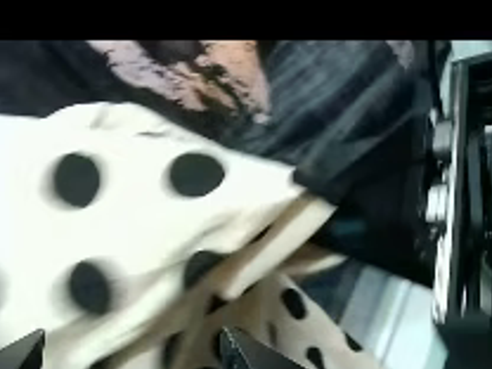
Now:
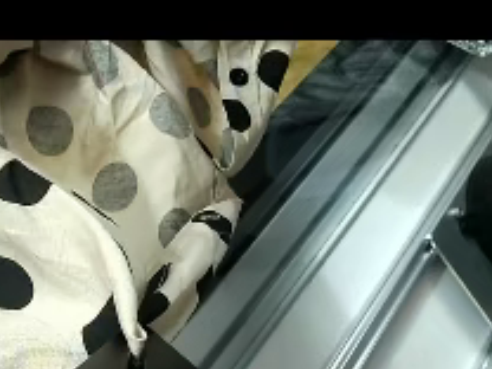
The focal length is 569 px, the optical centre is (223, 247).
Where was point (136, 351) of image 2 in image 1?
moved
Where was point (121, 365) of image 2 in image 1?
on the gripper
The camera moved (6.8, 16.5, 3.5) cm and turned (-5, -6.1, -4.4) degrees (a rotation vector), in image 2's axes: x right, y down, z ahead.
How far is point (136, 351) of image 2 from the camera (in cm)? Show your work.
Match in image 1: it moved, so can't triangulate
Depth ≈ 14.1 cm
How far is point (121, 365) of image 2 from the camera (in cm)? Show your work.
Match in image 1: it moves with the camera, so can't triangulate
Depth ≈ 13.2 cm
